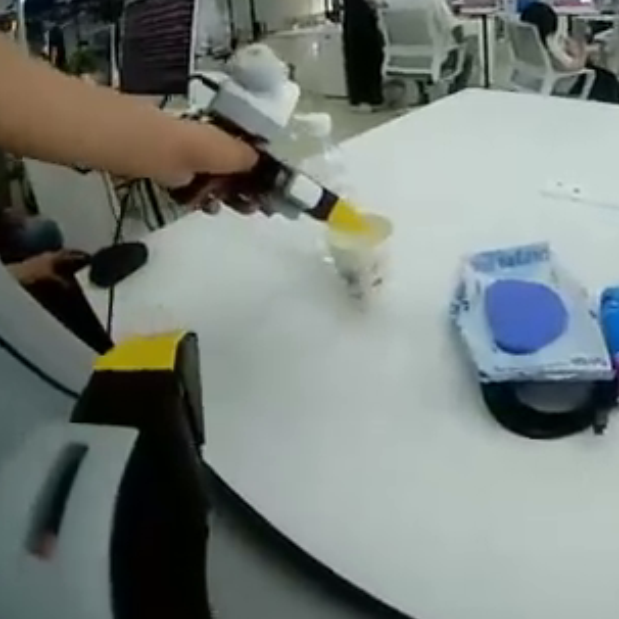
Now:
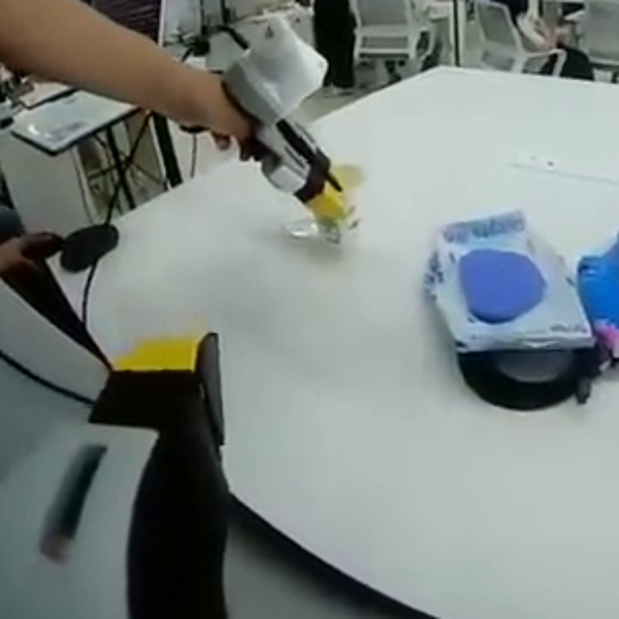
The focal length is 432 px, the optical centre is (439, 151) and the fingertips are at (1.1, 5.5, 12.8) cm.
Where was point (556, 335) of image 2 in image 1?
[576, 367]
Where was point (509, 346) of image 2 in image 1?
[531, 377]
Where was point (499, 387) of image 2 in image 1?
[520, 416]
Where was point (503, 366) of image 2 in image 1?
[524, 397]
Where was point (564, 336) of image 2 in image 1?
[585, 368]
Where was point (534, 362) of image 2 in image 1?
[554, 393]
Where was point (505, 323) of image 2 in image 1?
[528, 355]
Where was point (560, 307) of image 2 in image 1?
[582, 339]
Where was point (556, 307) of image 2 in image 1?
[578, 339]
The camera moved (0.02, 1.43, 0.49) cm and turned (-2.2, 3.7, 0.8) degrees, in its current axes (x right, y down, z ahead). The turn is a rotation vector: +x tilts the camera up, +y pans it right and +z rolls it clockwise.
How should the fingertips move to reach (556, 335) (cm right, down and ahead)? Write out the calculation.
Same point in image 1: (576, 367)
Lens distortion: too large to triangulate
Depth by eye ≈ 29.0 cm
Right of the camera ≈ 8.6 cm
Down from the camera ≈ 13.5 cm
From the fingertips = (right, down, depth) - fingertips = (8.6, 13.5, 29.0) - (1.1, 5.5, 12.8) = (7.5, 8.0, 16.2) cm
Between the fingers? no
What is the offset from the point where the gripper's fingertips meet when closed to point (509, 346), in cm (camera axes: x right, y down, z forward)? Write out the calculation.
Same point in image 1: (531, 377)
Lens distortion: too large to triangulate
Depth by eye ≈ 28.5 cm
Right of the camera ≈ 5.1 cm
Down from the camera ≈ 14.0 cm
From the fingertips = (right, down, depth) - fingertips = (5.1, 14.0, 28.5) - (1.1, 5.5, 12.8) = (4.0, 8.5, 15.7) cm
Between the fingers? no
